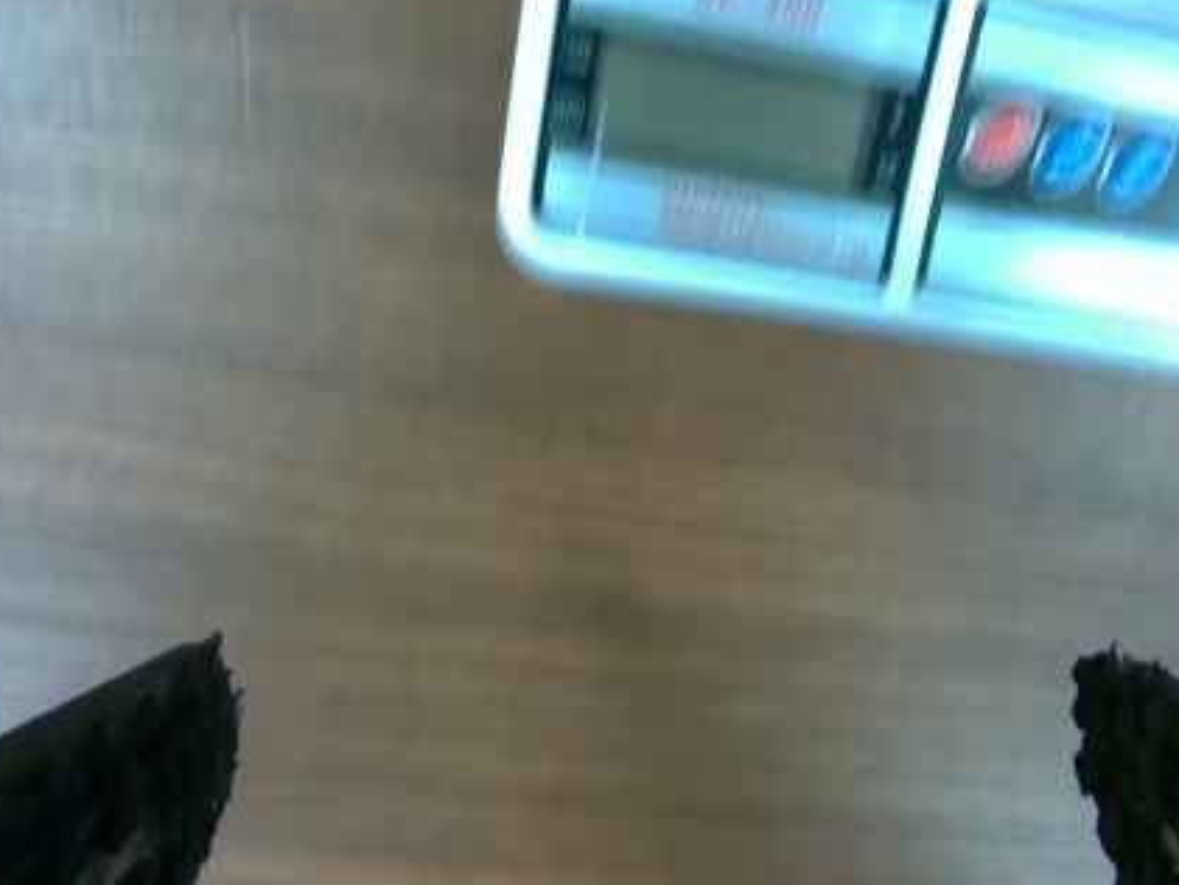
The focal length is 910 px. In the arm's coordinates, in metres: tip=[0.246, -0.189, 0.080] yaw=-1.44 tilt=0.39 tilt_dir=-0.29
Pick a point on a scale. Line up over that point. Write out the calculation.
Scale: pixel (903, 116)
Going straight down, the gripper lands at: (597, 503)
Offset right in the image ≈ 0.053 m
Offset up in the image ≈ 0.076 m
Image right, in the arm's axes = (cos(yaw), sin(yaw)) = (cos(-1.44), sin(-1.44)) = (0.130, -0.991)
Image up, in the arm's axes = (-sin(yaw), cos(yaw)) = (0.991, 0.130)
Move = offset right * image right + offset up * image up = 0.053 * (0.130, -0.991) + 0.076 * (0.991, 0.130) = (0.082, -0.043) m
Goal = tip + move = (0.246, -0.189) + (0.082, -0.043) = (0.328, -0.232) m
Distance to move = sqrt(0.082^2 + (-0.043)^2) = 0.093 m
Lined up before moving (within 0.02 m)? 0.093 >= 0.02, so no
